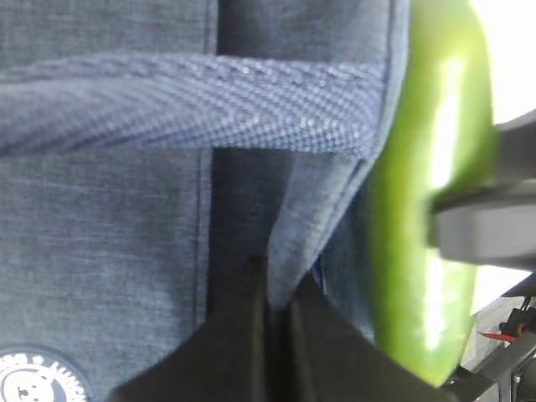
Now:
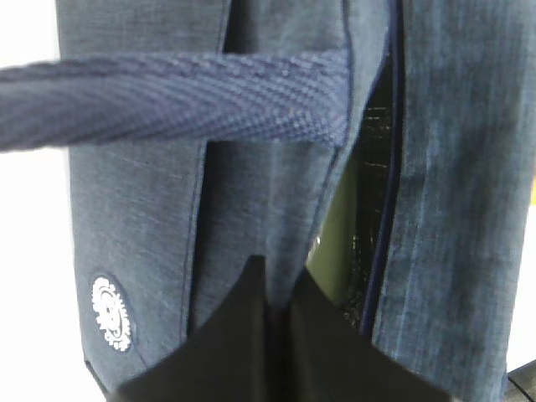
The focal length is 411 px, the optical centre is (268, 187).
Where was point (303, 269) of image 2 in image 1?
on the gripper
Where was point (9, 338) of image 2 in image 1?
out of view
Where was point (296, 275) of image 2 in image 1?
on the gripper
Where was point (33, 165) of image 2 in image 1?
out of view
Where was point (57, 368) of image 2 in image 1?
out of view
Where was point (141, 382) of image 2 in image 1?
on the gripper
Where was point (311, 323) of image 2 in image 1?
on the gripper
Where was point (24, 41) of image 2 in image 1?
out of view
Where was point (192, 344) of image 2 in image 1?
on the gripper
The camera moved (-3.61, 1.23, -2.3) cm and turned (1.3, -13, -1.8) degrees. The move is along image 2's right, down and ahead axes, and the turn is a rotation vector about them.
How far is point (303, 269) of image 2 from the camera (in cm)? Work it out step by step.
In image 1: it moves with the camera, so can't triangulate
Estimated depth ≈ 10.6 cm
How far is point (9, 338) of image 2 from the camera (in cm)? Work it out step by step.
In image 1: out of view, so can't triangulate
Estimated depth ≈ 30.5 cm
